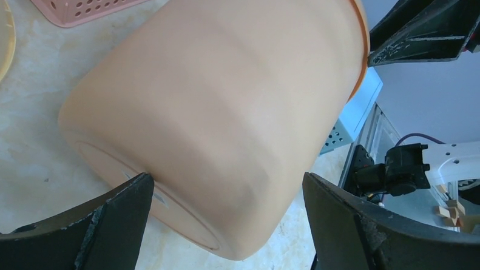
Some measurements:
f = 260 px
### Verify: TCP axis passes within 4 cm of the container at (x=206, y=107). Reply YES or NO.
YES

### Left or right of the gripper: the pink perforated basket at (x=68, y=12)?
Left

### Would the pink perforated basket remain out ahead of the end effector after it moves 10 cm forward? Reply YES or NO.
YES

